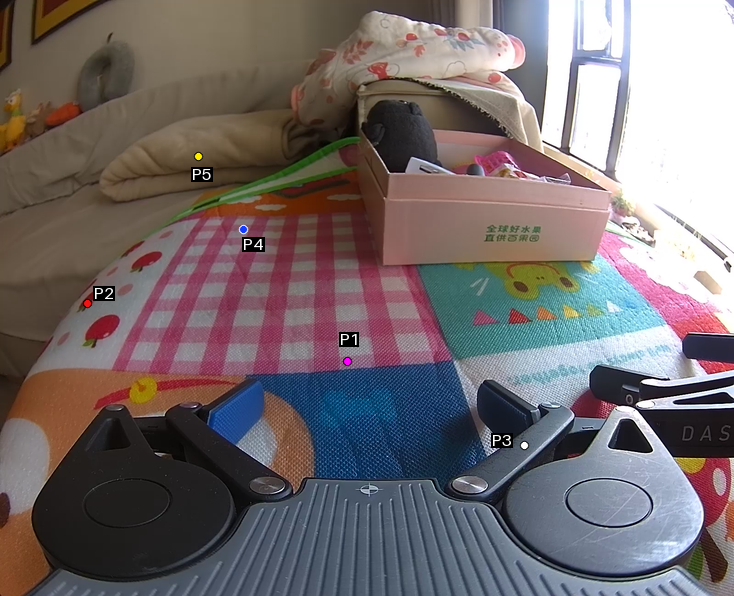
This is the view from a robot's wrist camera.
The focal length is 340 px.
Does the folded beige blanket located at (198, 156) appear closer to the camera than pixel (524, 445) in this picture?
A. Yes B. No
B.
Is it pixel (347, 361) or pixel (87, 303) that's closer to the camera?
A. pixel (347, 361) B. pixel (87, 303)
A.
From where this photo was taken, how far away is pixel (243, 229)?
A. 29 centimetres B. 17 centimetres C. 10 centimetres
A.
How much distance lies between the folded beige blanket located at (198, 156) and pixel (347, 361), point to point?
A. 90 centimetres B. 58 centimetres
B.
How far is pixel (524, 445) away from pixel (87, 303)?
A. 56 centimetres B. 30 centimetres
B.
